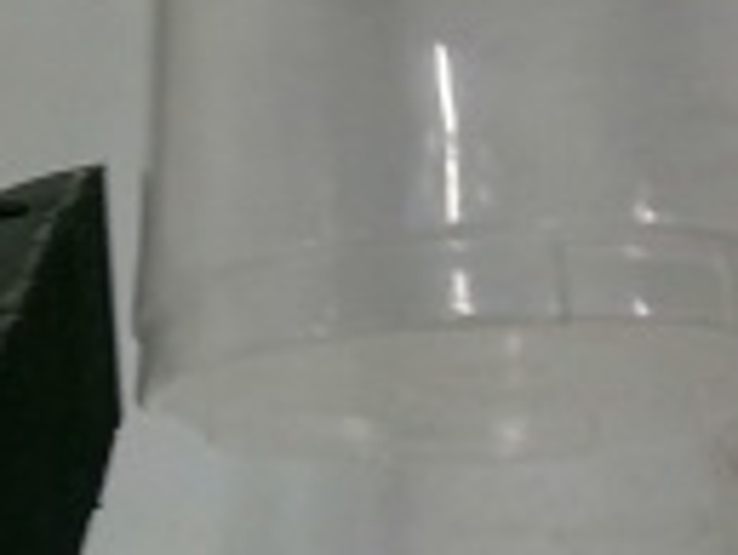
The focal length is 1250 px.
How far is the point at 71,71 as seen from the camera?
0.640ft

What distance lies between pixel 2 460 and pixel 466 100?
1.60 inches

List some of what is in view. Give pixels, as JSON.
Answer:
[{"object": "clear cup", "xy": [483, 88]}]

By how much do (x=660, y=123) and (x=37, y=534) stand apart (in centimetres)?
5.4

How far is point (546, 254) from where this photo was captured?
0.089 meters

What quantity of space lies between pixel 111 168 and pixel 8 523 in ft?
0.393

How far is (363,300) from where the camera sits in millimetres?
91

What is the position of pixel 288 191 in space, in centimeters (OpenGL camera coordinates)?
(-0.6, 0.7, -9.4)

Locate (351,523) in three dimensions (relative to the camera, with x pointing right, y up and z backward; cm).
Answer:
(-0.3, -3.6, -18.7)

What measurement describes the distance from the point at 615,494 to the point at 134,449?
7.2 cm

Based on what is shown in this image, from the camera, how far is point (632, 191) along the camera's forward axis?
0.091 m

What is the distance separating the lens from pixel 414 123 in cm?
9.1

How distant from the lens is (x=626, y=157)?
0.091 m

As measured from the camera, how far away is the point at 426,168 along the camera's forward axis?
9.0 centimetres

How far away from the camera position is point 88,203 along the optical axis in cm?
10.5
